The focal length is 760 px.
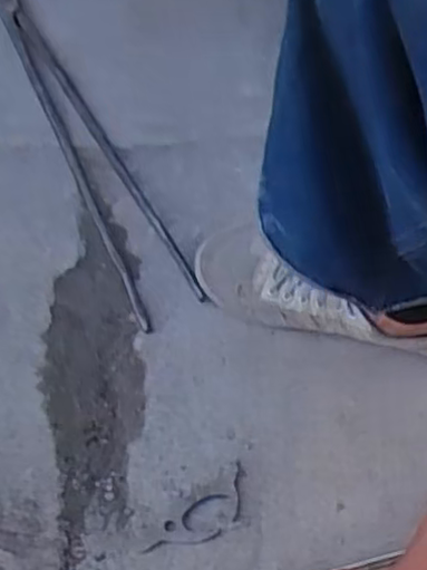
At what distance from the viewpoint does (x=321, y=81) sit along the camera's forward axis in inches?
15.26

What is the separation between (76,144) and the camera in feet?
2.740

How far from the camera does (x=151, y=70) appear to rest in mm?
852

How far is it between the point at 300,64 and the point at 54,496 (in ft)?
1.602

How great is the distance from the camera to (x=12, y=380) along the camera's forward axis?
757 millimetres

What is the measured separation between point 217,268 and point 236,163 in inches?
5.34

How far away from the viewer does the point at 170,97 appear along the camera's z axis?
2.756 ft

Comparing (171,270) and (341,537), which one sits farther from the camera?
(171,270)

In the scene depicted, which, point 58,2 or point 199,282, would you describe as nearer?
point 199,282

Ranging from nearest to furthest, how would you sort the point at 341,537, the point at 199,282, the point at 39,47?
the point at 341,537 → the point at 199,282 → the point at 39,47

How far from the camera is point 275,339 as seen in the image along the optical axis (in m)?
0.741

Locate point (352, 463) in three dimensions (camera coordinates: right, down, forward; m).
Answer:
(0.132, 0.169, 0.697)

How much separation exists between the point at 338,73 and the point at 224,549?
45.5 cm

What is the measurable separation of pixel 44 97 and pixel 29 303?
220mm

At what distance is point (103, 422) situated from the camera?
2.444ft

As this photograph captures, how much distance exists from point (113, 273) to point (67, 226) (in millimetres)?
71

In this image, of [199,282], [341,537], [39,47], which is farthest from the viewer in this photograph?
[39,47]

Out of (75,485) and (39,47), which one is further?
(39,47)

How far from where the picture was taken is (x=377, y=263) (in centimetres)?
52.4

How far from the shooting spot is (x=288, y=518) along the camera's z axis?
2.239 ft

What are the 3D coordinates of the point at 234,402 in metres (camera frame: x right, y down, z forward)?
(0.020, 0.113, 0.724)

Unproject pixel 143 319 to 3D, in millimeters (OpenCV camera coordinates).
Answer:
(-68, 36, 766)

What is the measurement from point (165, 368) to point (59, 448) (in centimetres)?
12.8
